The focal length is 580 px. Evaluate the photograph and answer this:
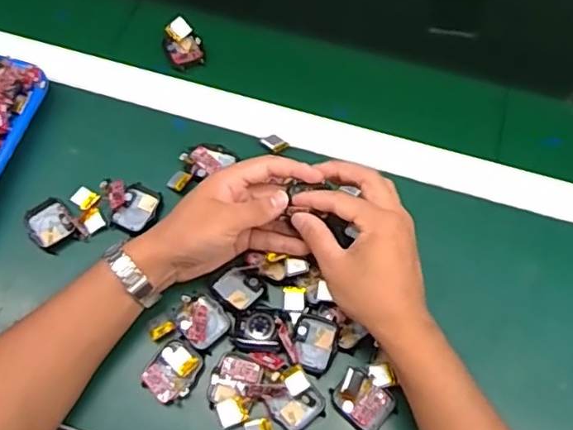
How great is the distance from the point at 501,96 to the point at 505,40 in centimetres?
67.2

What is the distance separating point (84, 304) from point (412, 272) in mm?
242

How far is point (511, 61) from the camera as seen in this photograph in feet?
3.883

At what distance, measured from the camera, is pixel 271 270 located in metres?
0.499

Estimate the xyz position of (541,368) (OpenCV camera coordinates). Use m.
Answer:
(0.204, 0.123, 0.473)

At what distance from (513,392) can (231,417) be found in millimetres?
221

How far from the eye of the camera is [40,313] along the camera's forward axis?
1.412 ft

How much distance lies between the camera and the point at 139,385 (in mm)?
462

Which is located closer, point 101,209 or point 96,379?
point 96,379

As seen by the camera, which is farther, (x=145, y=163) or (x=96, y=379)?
(x=145, y=163)

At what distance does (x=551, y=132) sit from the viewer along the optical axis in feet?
1.874

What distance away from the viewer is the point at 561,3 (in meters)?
1.092

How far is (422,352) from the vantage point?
15.94 inches

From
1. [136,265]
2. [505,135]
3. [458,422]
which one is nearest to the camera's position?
[458,422]

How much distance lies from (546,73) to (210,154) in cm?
88.2

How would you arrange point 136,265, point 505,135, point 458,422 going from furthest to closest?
point 505,135
point 136,265
point 458,422

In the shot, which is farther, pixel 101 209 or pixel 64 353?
pixel 101 209

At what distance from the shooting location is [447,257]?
0.511m

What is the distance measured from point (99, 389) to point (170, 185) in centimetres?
18.5

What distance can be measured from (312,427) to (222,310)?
11.6cm

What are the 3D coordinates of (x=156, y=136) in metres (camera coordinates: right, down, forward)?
(-0.126, -0.076, 0.556)

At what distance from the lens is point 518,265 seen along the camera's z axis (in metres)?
0.509

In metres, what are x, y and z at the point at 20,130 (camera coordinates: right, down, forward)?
(-0.247, -0.079, 0.529)
